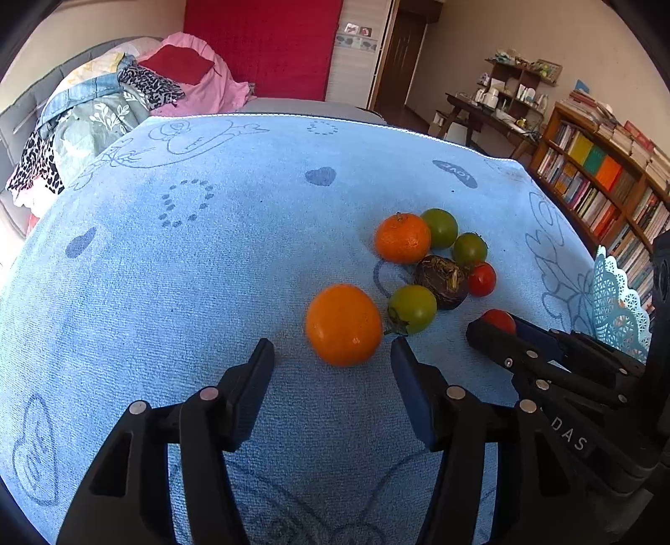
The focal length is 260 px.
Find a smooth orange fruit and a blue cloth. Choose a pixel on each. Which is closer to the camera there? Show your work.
Smooth orange fruit: pixel (343, 320), depth ≈ 11.6 cm
Blue cloth: pixel (196, 241), depth ≈ 16.3 cm
Compare the depths: 11.6 < 16.3
Closer: smooth orange fruit
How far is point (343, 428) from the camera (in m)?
0.109
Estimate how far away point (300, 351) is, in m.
0.131
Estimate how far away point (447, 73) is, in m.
2.697
